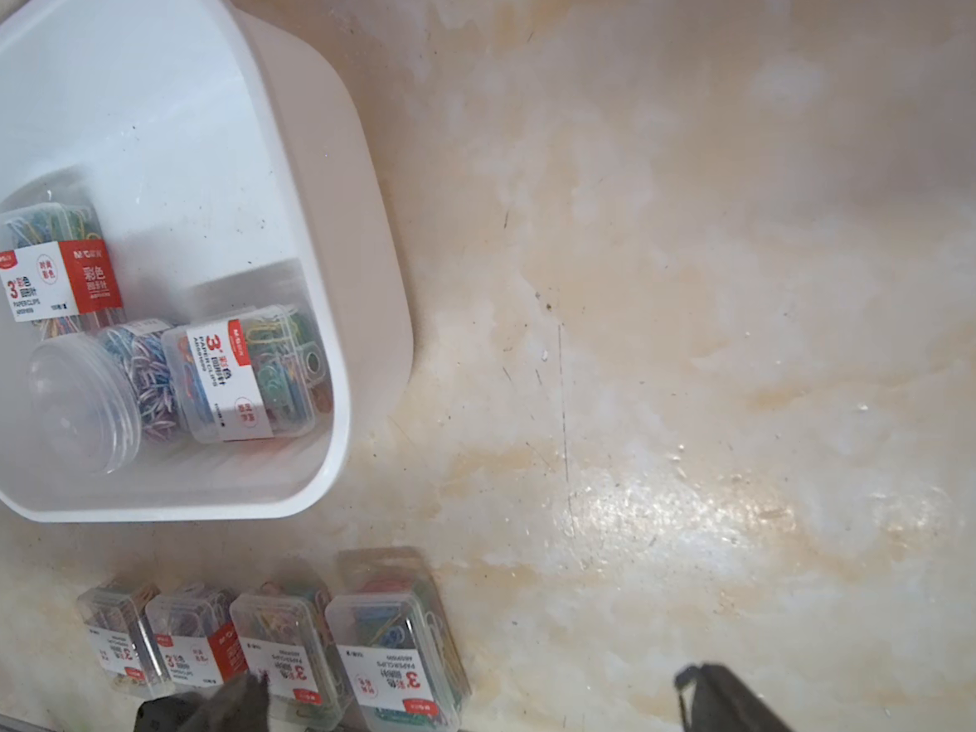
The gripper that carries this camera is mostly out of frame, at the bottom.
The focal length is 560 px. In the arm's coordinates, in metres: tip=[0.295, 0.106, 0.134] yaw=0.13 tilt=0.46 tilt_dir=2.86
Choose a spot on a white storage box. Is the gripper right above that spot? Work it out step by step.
White storage box: at (132, 88)
Where the gripper would land: (616, 453)
Error right in the picture ≈ -0.196 m
Error up in the picture ≈ 0.124 m
Picture right, in the arm's axes = (cos(yaw), sin(yaw)) = (cos(0.13), sin(0.13)) = (0.992, 0.130)
Picture up, in the arm's axes = (-sin(yaw), cos(yaw)) = (-0.130, 0.992)
Move = error right * picture right + error up * picture up = -0.196 * (0.992, 0.130) + 0.124 * (-0.130, 0.992) = (-0.211, 0.098) m
Goal = tip + move = (0.295, 0.106) + (-0.211, 0.098) = (0.084, 0.204) m
Length of the move = sqrt((-0.211)^2 + 0.098^2) = 0.233 m
Lined up (within 0.02 m)? 0.233 >= 0.02, so no
